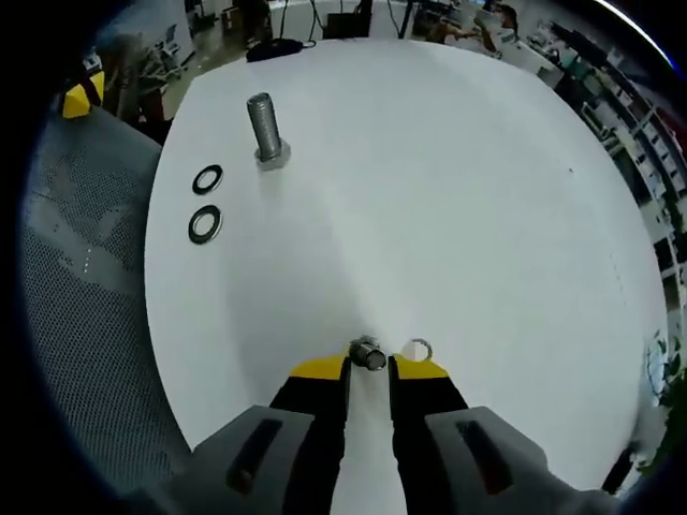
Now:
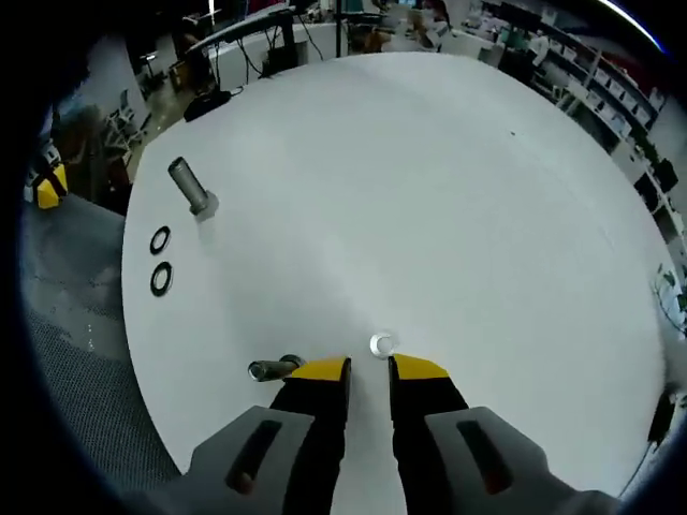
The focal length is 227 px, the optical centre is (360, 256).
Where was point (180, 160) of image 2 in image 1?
[266, 97]
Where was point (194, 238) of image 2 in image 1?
[253, 187]
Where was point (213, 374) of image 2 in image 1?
[258, 346]
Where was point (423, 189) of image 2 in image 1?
[497, 202]
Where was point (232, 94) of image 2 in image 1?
[304, 46]
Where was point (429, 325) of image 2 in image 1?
[485, 331]
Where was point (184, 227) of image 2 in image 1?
[239, 172]
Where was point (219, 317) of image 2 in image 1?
[278, 283]
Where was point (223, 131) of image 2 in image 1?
[294, 81]
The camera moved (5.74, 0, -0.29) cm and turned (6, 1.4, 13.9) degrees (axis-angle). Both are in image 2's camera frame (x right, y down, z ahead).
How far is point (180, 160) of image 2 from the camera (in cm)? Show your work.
In image 1: (266, 97)
Lens distortion: too large to triangulate
Depth by eye: about 13.8 cm
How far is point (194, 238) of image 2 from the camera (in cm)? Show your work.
In image 1: (253, 187)
Lens distortion: too large to triangulate
Depth by eye: about 18.0 cm
